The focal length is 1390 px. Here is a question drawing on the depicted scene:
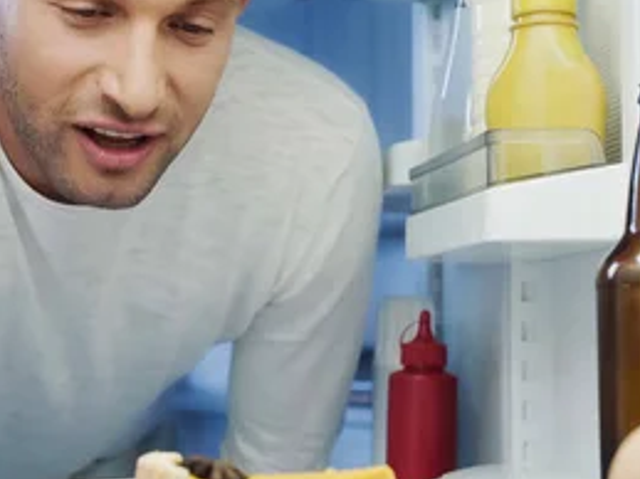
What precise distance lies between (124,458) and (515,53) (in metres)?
1.01

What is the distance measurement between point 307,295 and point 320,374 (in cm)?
12

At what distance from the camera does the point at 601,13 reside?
121 centimetres

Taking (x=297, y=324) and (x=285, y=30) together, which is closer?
(x=297, y=324)

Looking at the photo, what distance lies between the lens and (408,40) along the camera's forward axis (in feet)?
6.47

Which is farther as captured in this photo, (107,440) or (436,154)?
(107,440)

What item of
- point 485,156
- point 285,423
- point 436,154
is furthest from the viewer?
point 285,423

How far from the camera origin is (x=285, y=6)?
203 cm

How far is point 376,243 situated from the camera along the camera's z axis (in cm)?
183

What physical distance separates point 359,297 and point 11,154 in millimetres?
465

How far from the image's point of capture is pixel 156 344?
5.60 ft

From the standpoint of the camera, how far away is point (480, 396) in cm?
156

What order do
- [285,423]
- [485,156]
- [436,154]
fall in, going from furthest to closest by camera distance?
[285,423] → [436,154] → [485,156]

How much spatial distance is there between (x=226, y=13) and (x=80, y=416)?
23.1 inches

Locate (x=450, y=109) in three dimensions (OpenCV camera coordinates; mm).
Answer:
(132, -131, 1417)

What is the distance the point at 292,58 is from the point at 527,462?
25.3 inches

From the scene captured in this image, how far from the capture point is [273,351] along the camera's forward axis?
5.72ft

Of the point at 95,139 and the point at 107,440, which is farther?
the point at 107,440

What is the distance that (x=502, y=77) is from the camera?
114 cm

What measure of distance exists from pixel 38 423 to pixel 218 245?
35cm

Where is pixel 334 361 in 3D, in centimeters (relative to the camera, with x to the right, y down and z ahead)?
(2, 15, 175)

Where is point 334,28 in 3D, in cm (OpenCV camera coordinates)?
(2, -31, 203)

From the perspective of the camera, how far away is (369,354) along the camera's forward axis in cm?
207
